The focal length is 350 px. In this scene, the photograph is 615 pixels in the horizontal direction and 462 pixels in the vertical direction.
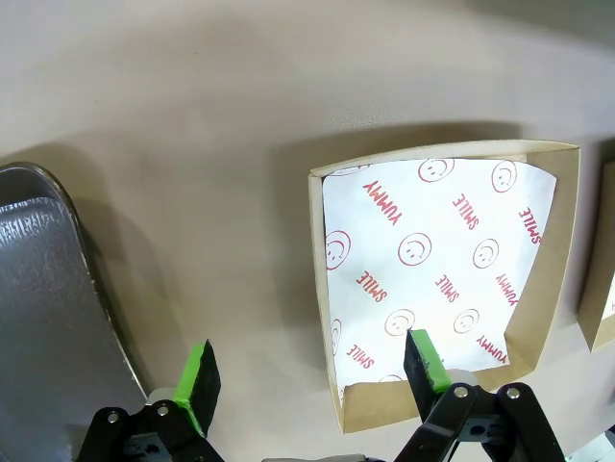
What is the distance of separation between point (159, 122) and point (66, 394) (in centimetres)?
18.5

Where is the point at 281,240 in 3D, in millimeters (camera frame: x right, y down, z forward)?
(-12, 2, 157)

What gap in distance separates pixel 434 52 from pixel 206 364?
16.0cm

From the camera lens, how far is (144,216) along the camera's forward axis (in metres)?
0.145

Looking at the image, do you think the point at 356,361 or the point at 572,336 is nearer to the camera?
the point at 356,361

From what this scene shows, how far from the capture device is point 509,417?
77mm

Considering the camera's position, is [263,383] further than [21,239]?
Yes

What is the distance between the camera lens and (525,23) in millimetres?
131

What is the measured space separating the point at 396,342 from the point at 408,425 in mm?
89

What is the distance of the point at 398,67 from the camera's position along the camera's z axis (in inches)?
5.34

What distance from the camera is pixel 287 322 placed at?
17.3cm

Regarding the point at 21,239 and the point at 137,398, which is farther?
the point at 137,398

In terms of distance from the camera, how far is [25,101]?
11.7 cm

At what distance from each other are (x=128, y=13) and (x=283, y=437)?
256 mm

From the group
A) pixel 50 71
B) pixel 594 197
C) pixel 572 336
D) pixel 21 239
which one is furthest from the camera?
pixel 572 336

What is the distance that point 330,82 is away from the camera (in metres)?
0.135

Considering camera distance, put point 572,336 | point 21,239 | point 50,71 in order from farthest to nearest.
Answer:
1. point 572,336
2. point 21,239
3. point 50,71

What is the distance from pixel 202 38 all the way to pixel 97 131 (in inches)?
2.39

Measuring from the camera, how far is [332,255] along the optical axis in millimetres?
157

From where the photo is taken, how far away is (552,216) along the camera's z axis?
0.499 feet

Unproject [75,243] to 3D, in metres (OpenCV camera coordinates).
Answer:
(-0.112, 0.004, 0.142)

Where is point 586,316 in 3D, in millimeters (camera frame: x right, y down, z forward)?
(209, 60, 194)

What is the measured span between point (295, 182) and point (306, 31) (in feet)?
0.214
